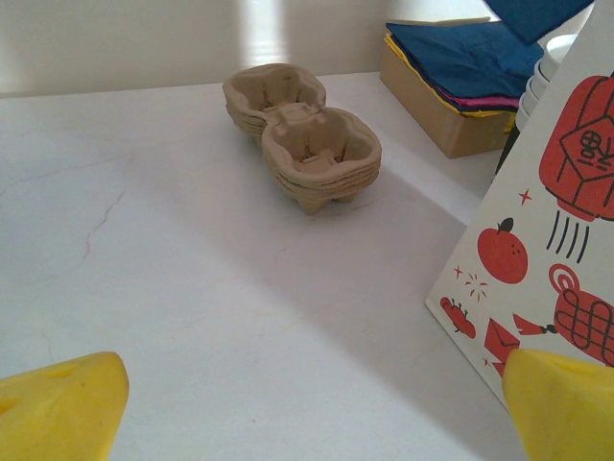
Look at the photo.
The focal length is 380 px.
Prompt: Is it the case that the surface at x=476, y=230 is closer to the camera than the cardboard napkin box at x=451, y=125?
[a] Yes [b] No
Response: a

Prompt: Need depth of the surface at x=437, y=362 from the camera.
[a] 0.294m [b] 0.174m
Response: a

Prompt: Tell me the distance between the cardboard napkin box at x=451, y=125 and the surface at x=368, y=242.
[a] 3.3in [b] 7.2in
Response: b

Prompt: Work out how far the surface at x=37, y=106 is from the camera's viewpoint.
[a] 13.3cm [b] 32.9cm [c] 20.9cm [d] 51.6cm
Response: d

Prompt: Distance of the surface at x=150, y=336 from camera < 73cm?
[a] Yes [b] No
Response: a

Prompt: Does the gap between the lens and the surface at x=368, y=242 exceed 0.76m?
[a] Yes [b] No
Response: b

